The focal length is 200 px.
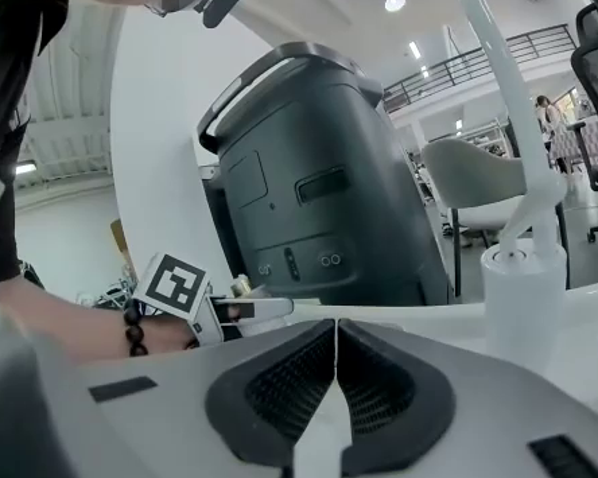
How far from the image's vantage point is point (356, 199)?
14.97 inches

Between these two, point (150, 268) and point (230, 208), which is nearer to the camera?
point (150, 268)

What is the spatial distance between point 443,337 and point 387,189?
0.29 meters

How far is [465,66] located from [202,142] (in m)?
6.11

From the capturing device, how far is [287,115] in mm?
408

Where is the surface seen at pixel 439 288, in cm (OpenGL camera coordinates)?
(35.5, -13.5, -44.1)

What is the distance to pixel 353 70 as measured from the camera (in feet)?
1.23

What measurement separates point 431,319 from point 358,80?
496 millimetres

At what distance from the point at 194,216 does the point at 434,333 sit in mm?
599

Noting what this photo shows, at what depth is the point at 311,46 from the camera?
12.58 inches

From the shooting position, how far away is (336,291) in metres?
0.45

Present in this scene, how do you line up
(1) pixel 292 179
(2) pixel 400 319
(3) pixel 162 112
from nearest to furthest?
(2) pixel 400 319
(1) pixel 292 179
(3) pixel 162 112

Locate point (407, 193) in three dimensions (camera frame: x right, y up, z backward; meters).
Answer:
(0.246, 0.105, -0.415)

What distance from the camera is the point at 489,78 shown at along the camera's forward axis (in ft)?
8.00

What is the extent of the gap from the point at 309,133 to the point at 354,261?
0.930ft

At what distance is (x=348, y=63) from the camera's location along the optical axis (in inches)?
14.48

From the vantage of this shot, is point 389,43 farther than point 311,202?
Yes

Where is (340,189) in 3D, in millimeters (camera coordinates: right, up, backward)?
(79, 98, -388)

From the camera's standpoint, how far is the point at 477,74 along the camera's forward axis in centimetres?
269.3

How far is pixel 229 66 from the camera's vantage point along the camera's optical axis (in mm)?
1758

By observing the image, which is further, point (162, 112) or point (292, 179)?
point (162, 112)

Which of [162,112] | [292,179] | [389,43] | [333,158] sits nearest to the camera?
[333,158]

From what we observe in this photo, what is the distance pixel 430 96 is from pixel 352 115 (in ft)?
17.68
